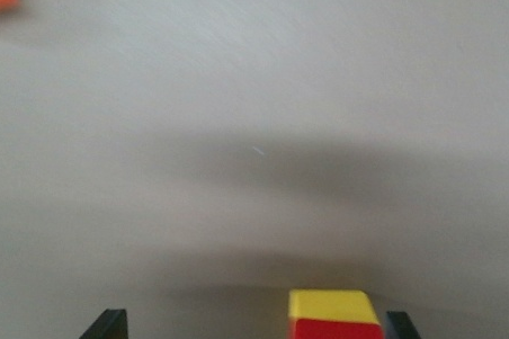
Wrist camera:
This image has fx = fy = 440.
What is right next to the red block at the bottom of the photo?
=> a yellow block
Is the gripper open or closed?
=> open
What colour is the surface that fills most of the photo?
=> The surface is grey.
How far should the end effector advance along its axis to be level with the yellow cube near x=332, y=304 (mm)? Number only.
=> 103
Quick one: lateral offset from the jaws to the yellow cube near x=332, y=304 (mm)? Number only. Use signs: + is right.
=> 40
